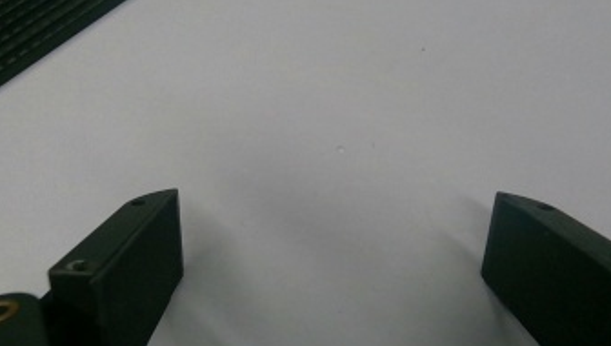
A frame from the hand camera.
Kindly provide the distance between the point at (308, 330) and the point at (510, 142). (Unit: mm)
Between the point at (308, 330) and the point at (510, 142), the distance is 85 millimeters.

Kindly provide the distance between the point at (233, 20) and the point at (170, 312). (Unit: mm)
Between the point at (233, 20) and the point at (170, 312), the distance is 106 millimeters.

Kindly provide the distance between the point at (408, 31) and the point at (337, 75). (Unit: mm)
Between the point at (408, 31) and the point at (337, 75), the distance is 35 millimeters.

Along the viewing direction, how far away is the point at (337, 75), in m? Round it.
The z-distance from the camera to the point at (337, 75) is 0.14 meters.

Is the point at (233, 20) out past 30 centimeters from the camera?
No

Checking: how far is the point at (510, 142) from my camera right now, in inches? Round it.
The estimated depth of the point at (510, 142) from the camera is 5 inches.

